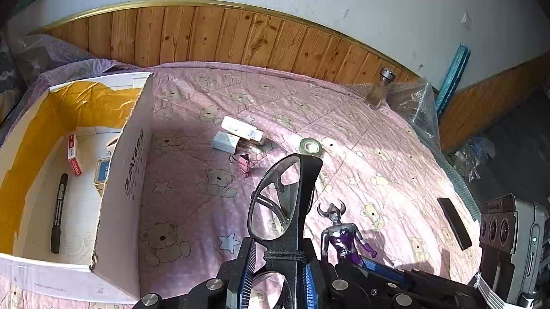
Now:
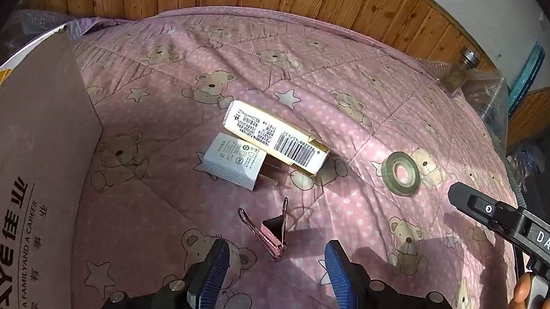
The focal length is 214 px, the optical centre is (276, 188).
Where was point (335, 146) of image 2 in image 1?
[272, 138]
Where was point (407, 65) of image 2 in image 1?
[336, 91]
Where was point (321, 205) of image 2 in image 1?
[265, 160]
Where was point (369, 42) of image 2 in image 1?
[305, 79]
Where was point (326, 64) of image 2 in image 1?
[271, 99]
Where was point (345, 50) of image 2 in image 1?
[285, 88]
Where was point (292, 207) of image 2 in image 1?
[252, 160]
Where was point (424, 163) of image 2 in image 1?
[331, 145]
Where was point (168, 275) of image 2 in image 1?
[199, 182]
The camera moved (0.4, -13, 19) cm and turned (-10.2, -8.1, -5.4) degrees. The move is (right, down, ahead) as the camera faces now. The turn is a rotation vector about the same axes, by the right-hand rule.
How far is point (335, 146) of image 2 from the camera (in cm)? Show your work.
Same point in image 1: (272, 138)
Lens distortion: small
Corrected for the turn = (272, 138) rotated by (10.2, 8.1, 5.4) degrees = (310, 96)
Parallax in y = 96 − 146 = -50 px
Pixels from centre = 96 − 188 = -92 px
Depth = (focal length × move down − pixels from centre × move ahead) / parallax = (214 × (-13) − (-92) × 19) / (-50) = (-2782 − (-1748)) / (-50) = -1034 / (-50) = 20.7 cm
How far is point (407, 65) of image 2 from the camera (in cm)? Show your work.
Same point in image 1: (336, 91)
Lens distortion: too large to triangulate
Depth ≈ 44.0 cm
